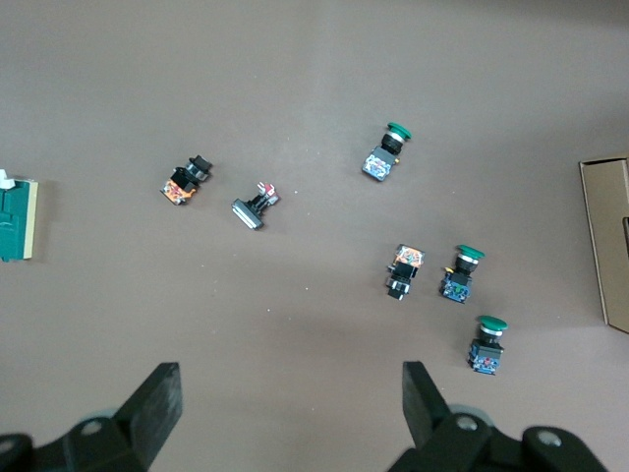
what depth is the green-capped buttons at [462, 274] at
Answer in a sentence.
The distance from the camera to the green-capped buttons at [462, 274] is 0.539 meters.
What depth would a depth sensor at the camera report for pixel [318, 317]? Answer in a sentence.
The distance between the lens and pixel [318, 317] is 0.579 meters.
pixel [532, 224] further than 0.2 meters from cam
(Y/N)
Y
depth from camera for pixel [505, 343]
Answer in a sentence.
The z-distance from the camera to pixel [505, 343] is 0.565 meters.
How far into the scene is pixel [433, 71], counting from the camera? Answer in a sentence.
Along the camera's viewing axis, pixel [433, 71] is 0.542 meters out.
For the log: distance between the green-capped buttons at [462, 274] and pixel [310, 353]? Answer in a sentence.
The green-capped buttons at [462, 274] and pixel [310, 353] are 0.255 meters apart.
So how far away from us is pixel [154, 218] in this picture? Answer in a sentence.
Along the camera's viewing axis, pixel [154, 218] is 0.583 meters out.
